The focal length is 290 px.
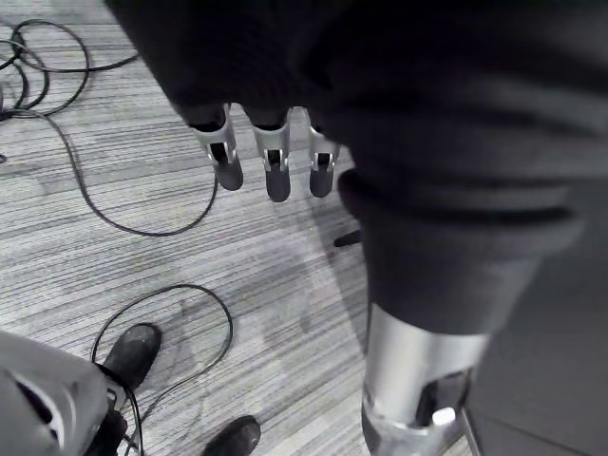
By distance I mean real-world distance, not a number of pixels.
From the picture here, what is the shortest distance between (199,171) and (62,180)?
0.23 m

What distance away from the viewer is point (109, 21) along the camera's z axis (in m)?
0.57

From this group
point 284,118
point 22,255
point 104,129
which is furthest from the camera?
point 104,129

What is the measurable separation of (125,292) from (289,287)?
316 millimetres

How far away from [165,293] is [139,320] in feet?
0.21

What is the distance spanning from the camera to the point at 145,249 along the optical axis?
54.5 centimetres

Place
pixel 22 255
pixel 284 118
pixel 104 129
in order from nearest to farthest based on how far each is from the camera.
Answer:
pixel 284 118, pixel 22 255, pixel 104 129

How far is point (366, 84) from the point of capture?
4.5 cm

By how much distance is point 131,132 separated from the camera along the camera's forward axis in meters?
0.56

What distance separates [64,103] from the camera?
20.56 inches

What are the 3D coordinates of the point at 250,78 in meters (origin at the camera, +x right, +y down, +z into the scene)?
(-0.014, -0.035, 0.063)

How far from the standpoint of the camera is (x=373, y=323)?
61mm

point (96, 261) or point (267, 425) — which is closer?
point (96, 261)

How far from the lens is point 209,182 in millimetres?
615

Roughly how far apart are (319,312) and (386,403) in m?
0.63

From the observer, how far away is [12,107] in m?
0.49

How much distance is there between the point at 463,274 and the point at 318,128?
94mm

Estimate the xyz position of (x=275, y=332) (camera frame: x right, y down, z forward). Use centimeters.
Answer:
(-7.9, 20.3, 62.5)

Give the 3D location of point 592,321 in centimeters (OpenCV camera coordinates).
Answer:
(28.1, 8.3, 28.6)

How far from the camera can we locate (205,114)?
11.3 cm

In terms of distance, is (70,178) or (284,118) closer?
(284,118)

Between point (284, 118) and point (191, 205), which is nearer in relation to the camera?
point (284, 118)

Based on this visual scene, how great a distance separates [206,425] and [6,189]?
0.54 m
